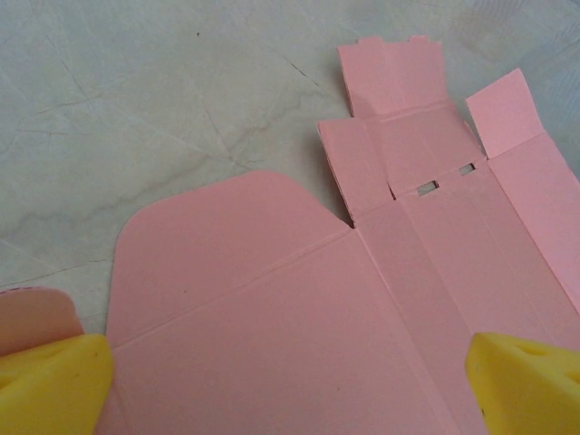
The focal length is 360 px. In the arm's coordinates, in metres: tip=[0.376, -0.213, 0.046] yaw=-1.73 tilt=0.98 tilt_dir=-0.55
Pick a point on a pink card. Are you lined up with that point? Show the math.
Pink card: pixel (265, 316)
Where the gripper would land if it went straight down: (242, 358)
Offset right in the picture ~ 0.008 m
Offset up in the picture ~ 0.014 m
Picture right, in the arm's axes = (cos(yaw), sin(yaw)) = (cos(-1.73), sin(-1.73)) = (-0.159, -0.987)
Picture up, in the arm's axes = (-sin(yaw), cos(yaw)) = (0.987, -0.159)
Move = offset right * picture right + offset up * picture up = 0.008 * (-0.159, -0.987) + 0.014 * (0.987, -0.159) = (0.013, -0.010) m
Goal = tip + move = (0.376, -0.213) + (0.013, -0.010) = (0.389, -0.223) m
Length of the move = sqrt(0.013**2 + (-0.010)**2) = 0.016 m
Lined up (within 0.02 m)? 0.016 < 0.02, so yes
